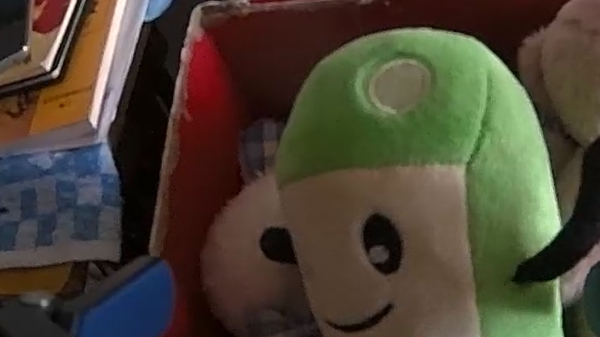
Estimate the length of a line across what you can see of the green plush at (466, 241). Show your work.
Physical span ≈ 7.1 cm
Edge pixels: (286, 219), (581, 256)
Span in pixels = √((581 - 286)² + (256 - 219)²) = 297 px
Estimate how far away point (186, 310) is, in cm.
19.4
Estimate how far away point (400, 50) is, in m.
0.15
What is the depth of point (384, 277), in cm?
14.0
